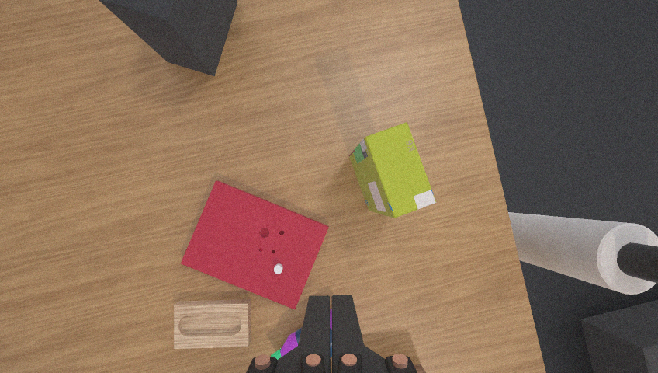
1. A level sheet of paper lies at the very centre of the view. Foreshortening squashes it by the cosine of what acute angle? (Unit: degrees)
Approximately 3 degrees
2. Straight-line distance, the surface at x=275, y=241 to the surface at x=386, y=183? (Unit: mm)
Approximately 183 millimeters
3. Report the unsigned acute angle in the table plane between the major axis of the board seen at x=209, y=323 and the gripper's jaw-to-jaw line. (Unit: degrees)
Approximately 0 degrees
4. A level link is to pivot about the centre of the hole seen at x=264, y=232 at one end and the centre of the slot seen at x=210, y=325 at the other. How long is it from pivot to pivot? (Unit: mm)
Approximately 128 millimeters
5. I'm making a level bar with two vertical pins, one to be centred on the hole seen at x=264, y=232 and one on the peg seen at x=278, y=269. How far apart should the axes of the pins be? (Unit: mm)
Approximately 46 millimeters
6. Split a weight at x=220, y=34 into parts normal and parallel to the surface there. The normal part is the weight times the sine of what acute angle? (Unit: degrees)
Approximately 0 degrees
